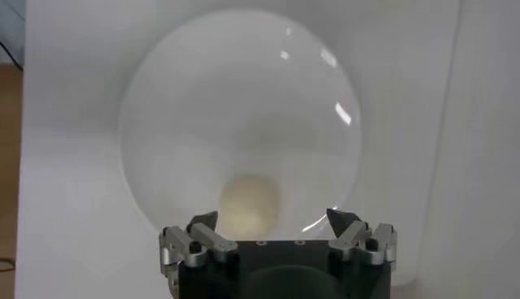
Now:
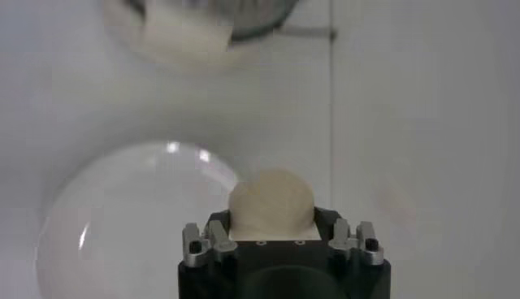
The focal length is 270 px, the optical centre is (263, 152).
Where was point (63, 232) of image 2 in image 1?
[152, 104]
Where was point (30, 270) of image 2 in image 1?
[117, 142]
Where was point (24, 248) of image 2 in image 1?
[111, 115]
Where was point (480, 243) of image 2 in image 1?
out of view
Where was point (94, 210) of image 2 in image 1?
[185, 85]
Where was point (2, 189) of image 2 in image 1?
[90, 42]
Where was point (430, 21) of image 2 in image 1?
out of view
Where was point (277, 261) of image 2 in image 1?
on the gripper
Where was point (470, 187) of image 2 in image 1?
out of view
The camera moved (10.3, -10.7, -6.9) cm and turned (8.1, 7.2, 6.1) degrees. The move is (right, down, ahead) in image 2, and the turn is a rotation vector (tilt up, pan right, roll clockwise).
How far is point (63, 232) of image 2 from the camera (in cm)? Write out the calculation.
Match in image 1: (152, 104)
Lens distortion: small
With the camera's turn undone = (152, 104) rotated by (-8.1, -7.2, -6.1) degrees = (109, 155)
Parallax in y = 155 - 232 = -77 px
Pixels from centre = 155 - 152 = 3 px
Depth = (focal length * move down - pixels from centre * move ahead) / parallax = (270 * (-10.7) - 3 * (-6.9)) / (-77) = (-2889 - (-20.7)) / (-77) = -2868.3 / (-77) = 37.3 cm
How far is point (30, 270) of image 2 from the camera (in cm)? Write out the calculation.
Match in image 1: (117, 142)
Lens distortion: small
With the camera's turn undone = (117, 142) rotated by (-8.1, -7.2, -6.1) degrees = (70, 200)
Parallax in y = 200 - 270 = -70 px
Pixels from centre = 200 - 152 = 48 px
Depth = (focal length * move down - pixels from centre * move ahead) / parallax = (270 * (-10.7) - 48 * (-6.9)) / (-70) = (-2889 - (-331.2)) / (-70) = -2557.8 / (-70) = 36.5 cm
